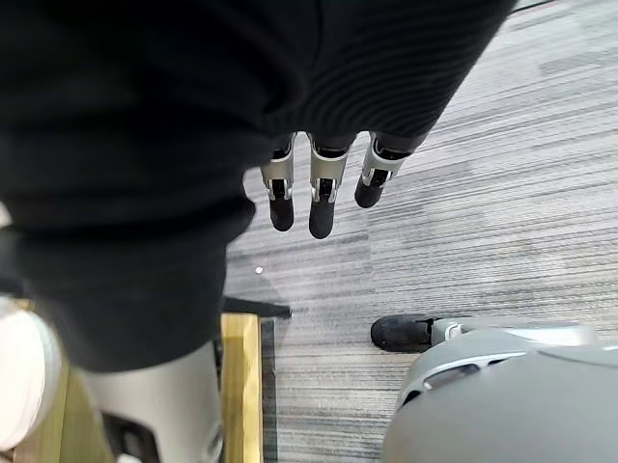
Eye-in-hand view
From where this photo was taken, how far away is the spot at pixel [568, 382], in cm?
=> 8.4 centimeters.
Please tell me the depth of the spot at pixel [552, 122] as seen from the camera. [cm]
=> Roughly 51.2 centimeters.
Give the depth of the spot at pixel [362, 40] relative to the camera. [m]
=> The depth is 0.050 meters.
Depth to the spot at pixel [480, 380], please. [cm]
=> Roughly 10.1 centimeters.
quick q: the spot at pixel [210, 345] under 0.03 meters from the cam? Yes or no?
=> no
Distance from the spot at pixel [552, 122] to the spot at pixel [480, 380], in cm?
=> It's about 62.2 centimeters.
